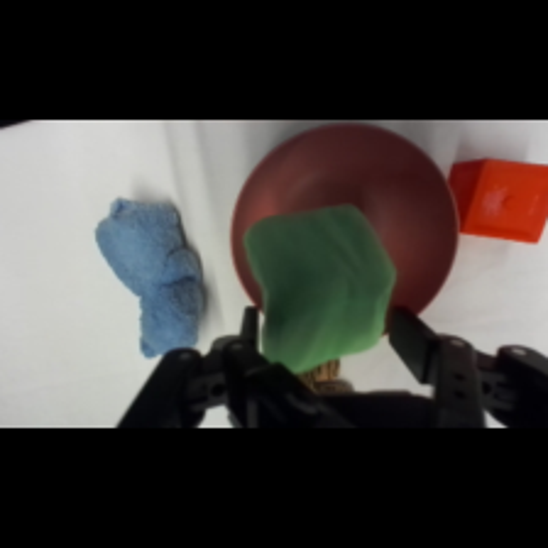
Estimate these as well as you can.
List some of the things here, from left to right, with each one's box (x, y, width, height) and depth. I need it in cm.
1. blue cloth: [95, 198, 108, 159], 26.9 cm
2. red bowl: [232, 125, 225, 188], 25.4 cm
3. orange box: [450, 159, 98, 83], 21.8 cm

